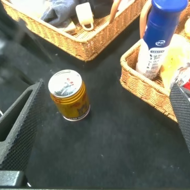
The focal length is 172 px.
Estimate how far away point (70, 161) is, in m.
0.316
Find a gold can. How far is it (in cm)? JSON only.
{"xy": [68, 95], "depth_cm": 28.6}
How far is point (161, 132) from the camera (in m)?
0.326
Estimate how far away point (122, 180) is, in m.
0.290
